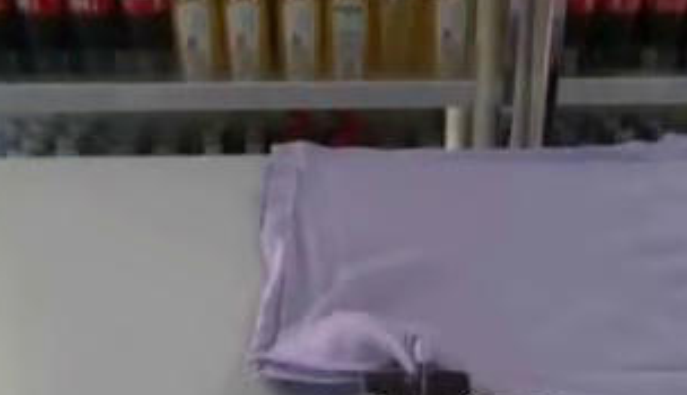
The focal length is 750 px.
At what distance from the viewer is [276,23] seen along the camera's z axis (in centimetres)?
107.5

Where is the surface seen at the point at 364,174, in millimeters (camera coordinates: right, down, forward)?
(15, -16, 522)

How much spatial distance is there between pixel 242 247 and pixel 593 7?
831 mm

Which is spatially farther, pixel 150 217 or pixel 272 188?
pixel 272 188

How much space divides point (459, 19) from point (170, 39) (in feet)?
1.346

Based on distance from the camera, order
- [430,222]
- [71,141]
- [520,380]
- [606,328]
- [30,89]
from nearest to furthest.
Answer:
[520,380] → [606,328] → [430,222] → [30,89] → [71,141]

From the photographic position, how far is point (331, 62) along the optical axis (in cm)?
108.0

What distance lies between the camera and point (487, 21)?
1.045m

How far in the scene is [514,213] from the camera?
18.24 inches

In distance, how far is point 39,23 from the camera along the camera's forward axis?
1.032 meters

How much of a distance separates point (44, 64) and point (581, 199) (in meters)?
0.832

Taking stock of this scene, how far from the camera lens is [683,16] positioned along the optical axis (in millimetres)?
1089

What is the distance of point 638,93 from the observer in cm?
109.5

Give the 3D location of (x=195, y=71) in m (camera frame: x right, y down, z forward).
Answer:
(-0.209, -0.179, 1.067)

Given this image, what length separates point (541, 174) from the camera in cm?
52.4

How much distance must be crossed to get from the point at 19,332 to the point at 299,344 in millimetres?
129

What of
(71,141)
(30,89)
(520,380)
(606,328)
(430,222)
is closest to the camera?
(520,380)

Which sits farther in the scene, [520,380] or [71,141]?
[71,141]

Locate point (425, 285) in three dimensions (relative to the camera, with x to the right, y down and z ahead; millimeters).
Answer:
(42, 45, 380)

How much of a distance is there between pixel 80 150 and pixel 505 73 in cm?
68.5

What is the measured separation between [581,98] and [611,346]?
2.688 feet

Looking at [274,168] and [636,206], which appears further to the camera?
[274,168]

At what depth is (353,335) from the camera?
12.68 inches
